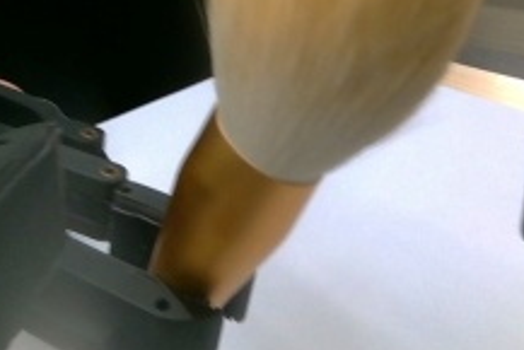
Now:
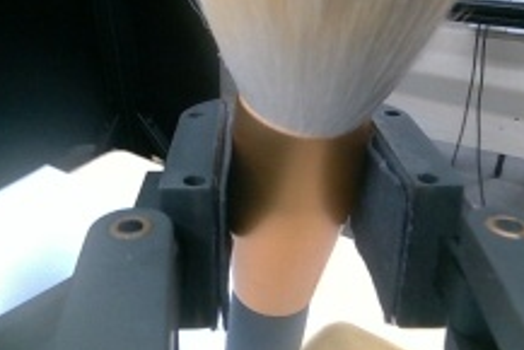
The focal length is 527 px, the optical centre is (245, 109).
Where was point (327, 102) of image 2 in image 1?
moved
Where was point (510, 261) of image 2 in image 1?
on the gripper
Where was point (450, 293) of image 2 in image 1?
on the gripper
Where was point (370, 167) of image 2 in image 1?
on the gripper
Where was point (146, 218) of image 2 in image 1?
on the gripper
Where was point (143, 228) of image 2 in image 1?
on the gripper
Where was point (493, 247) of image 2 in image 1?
on the gripper
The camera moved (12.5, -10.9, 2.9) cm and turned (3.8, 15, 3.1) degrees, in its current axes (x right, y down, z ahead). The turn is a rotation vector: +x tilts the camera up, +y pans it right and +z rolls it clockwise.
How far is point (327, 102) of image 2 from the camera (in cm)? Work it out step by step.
Same point in image 1: it moved, so can't triangulate
Estimated depth ≈ 7.8 cm
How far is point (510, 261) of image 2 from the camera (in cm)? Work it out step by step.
Same point in image 1: it moves with the camera, so can't triangulate
Estimated depth ≈ 6.2 cm
